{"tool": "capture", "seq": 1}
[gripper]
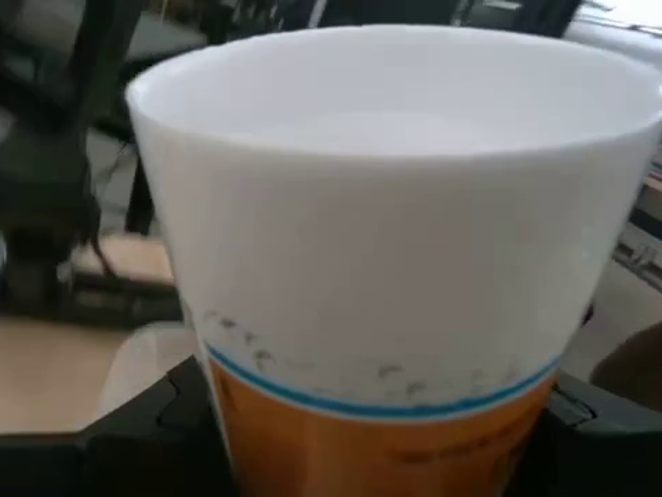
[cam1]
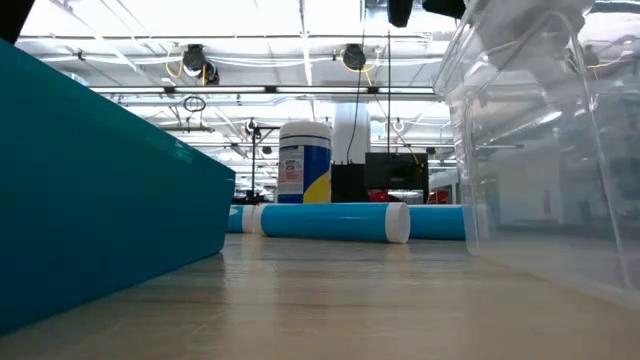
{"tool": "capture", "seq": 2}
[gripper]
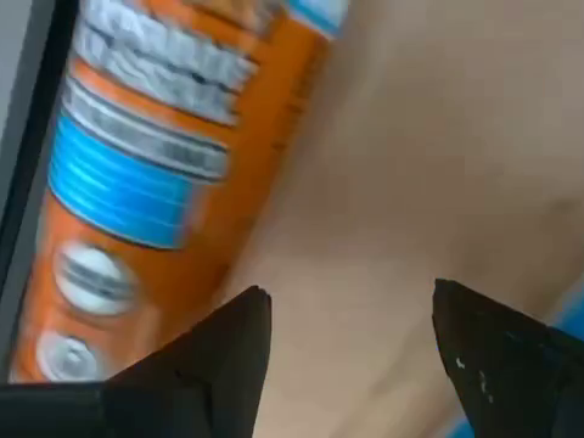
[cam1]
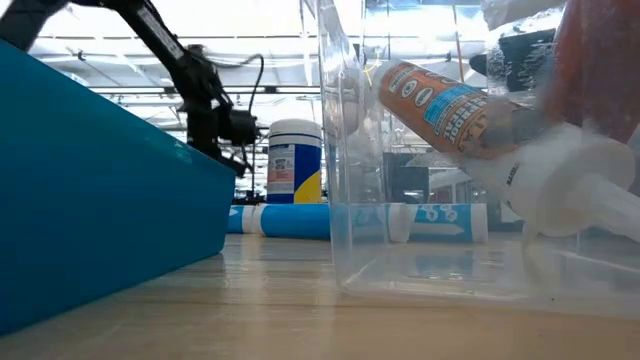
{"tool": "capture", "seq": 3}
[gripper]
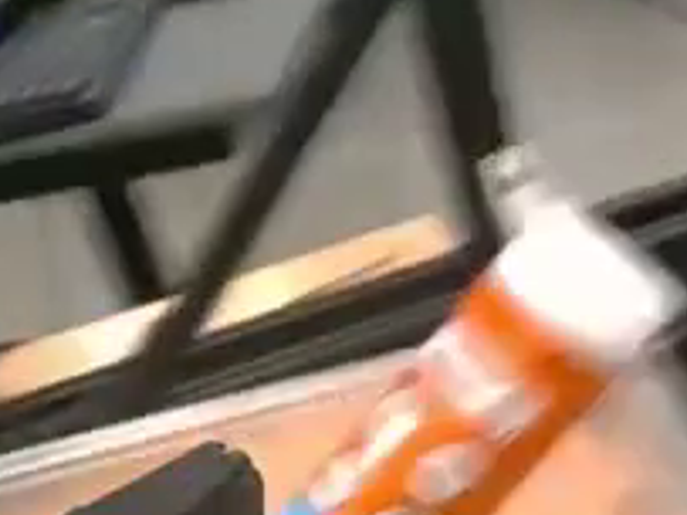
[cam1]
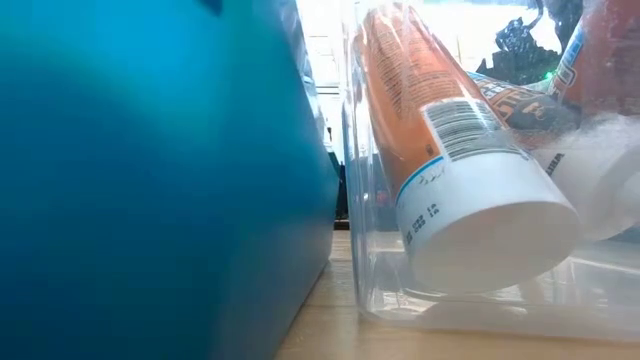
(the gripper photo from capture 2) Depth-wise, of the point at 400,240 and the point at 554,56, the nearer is the point at 554,56.
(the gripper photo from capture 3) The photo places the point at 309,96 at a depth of 0.57 m.
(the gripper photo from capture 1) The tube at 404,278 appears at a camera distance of 0.05 m.
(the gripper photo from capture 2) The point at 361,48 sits 0.10 m from the camera.
